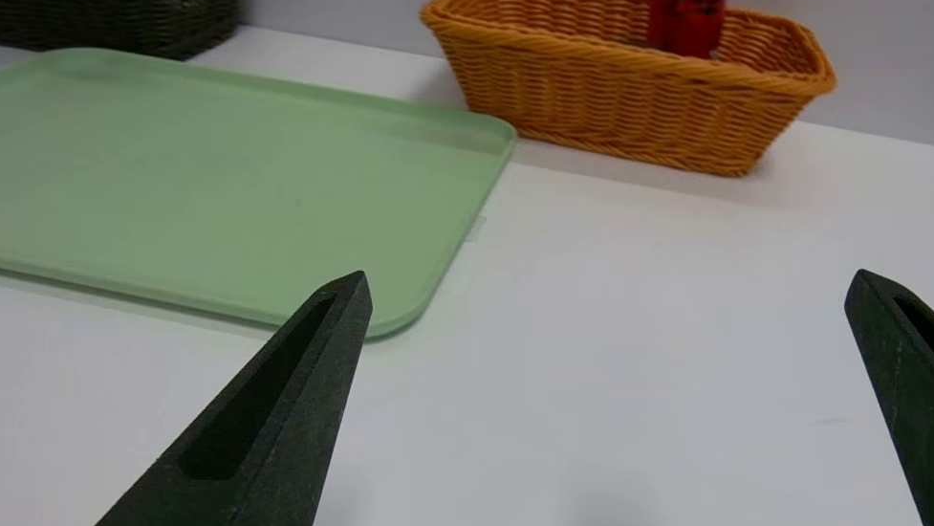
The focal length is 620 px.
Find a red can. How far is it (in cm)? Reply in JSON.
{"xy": [682, 15], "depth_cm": 44.0}
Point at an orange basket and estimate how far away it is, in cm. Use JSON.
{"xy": [550, 87], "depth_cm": 44.2}
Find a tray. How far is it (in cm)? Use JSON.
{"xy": [150, 178], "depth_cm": 37.0}
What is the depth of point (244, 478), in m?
0.076
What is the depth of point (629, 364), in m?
0.291
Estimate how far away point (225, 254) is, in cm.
32.0
